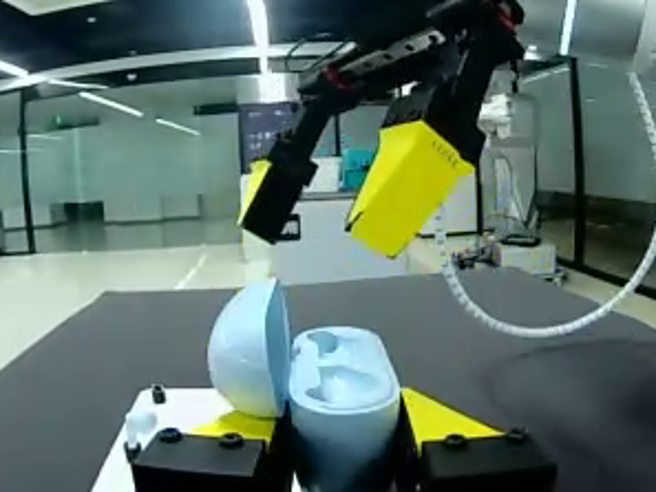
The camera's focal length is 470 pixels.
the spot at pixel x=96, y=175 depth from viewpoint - 469.6 centimeters
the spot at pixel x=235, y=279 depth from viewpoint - 349.0 centimeters
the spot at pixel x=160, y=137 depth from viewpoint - 471.6 centimeters
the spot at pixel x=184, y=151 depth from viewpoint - 473.7 centimeters
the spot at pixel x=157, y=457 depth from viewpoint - 7.8 centimeters
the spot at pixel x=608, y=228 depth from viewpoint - 285.4 centimeters
